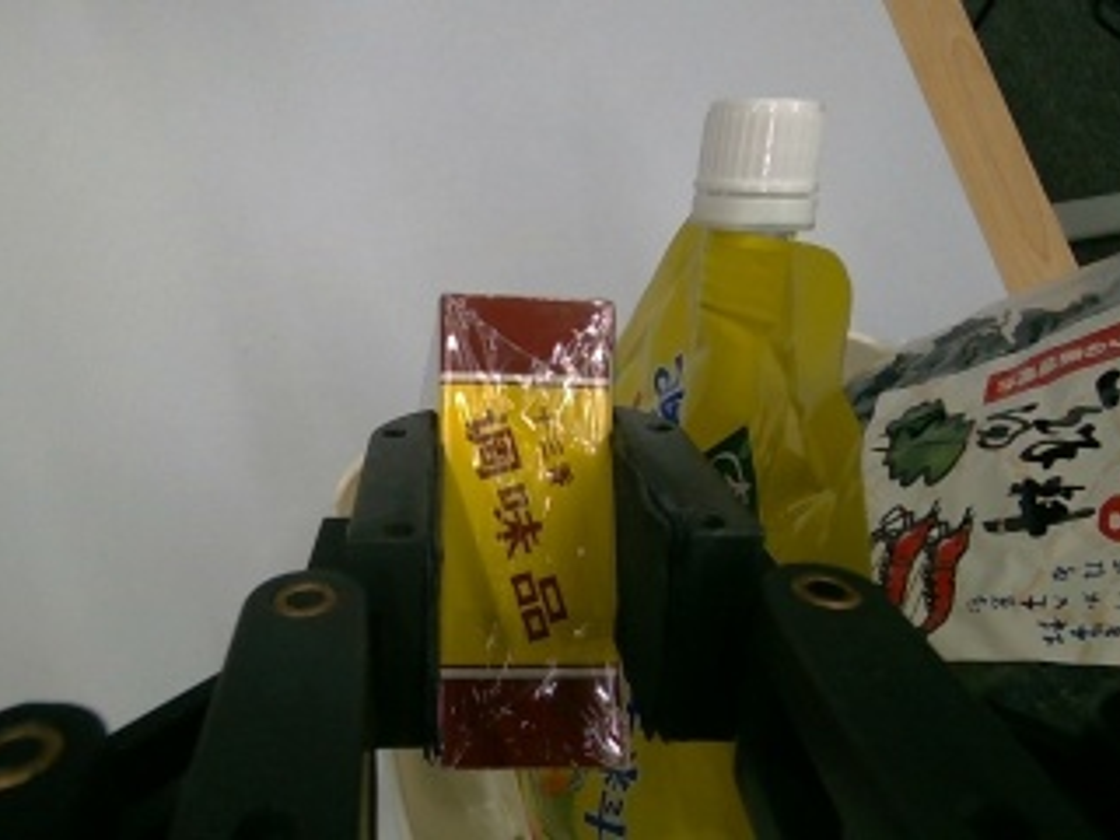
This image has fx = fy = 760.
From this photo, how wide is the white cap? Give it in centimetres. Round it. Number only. 2
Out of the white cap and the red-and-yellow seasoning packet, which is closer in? red-and-yellow seasoning packet
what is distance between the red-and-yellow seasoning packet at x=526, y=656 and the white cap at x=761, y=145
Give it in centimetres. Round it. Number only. 9
